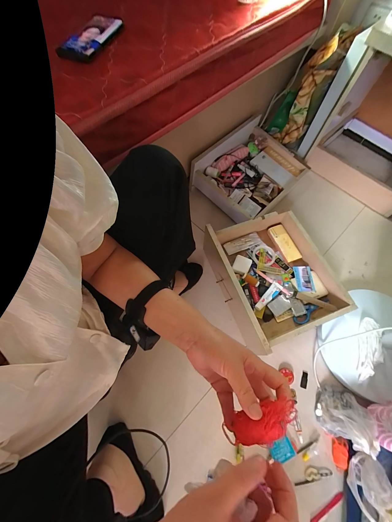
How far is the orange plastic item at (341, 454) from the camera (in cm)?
56.9
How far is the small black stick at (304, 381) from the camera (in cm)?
64.9
